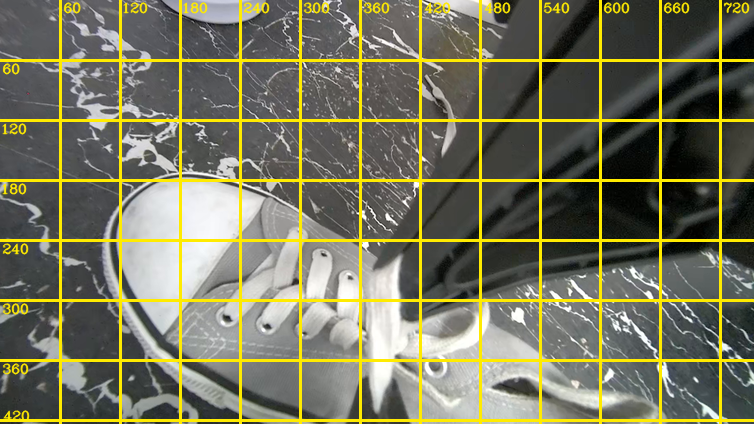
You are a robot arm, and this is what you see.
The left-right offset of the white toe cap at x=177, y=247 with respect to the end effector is 0.085 meters left.
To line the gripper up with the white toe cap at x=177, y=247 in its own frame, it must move 0.027 meters up.
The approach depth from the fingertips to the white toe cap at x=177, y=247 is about 0.043 meters.
